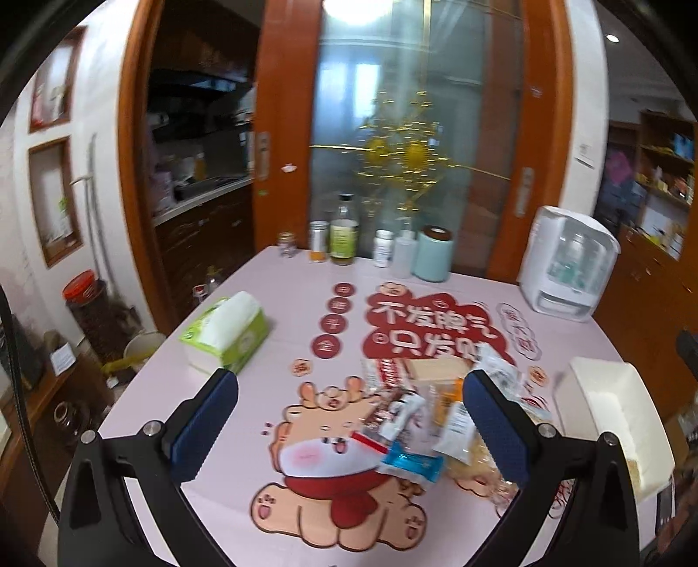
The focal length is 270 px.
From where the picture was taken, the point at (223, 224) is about 66.0 inches away.
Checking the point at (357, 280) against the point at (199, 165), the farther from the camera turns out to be the point at (199, 165).
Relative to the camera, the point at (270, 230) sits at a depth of 33.3 inches.
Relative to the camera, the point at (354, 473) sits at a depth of 11.3 inches.
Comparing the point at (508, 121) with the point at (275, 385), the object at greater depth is the point at (508, 121).
